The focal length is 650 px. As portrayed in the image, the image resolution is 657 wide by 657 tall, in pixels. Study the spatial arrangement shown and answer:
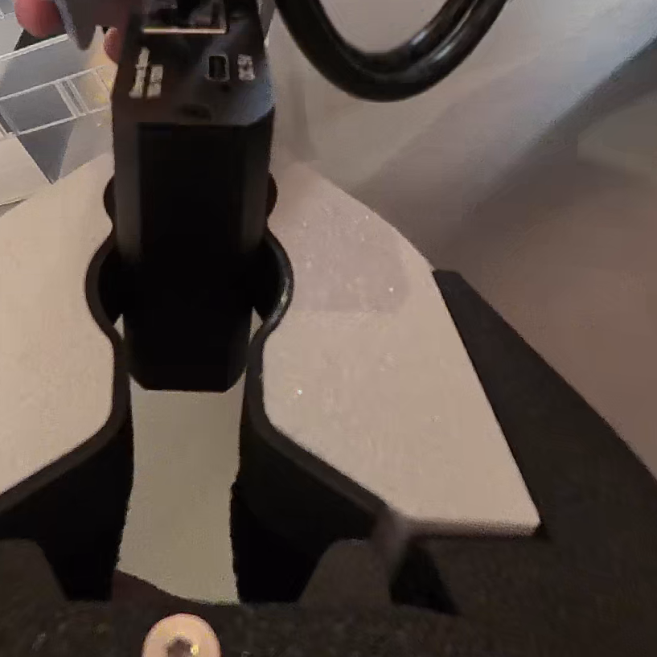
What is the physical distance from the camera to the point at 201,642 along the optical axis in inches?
2.17

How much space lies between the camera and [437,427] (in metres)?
0.08

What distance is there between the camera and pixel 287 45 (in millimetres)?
416

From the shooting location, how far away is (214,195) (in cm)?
8.1

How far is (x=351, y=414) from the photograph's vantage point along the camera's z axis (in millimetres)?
78
